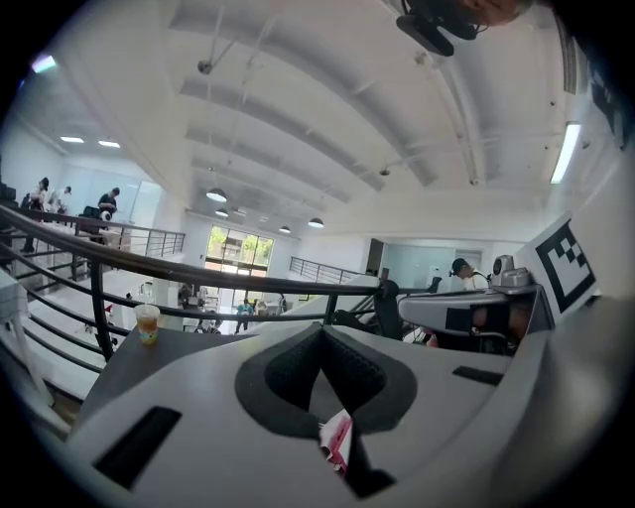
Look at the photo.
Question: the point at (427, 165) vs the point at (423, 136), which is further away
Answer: The point at (427, 165)

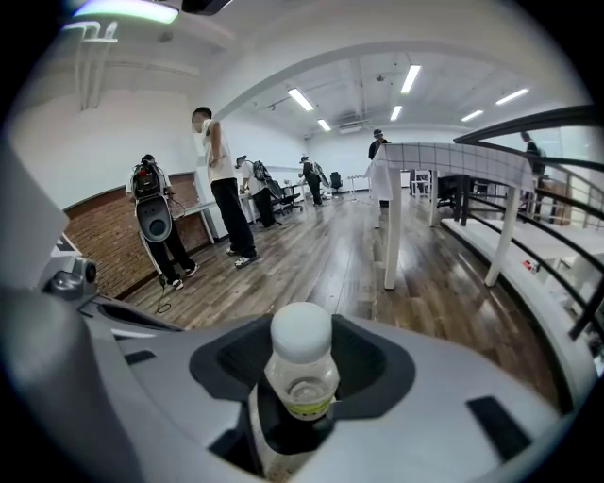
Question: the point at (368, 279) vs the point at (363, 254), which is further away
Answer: The point at (363, 254)

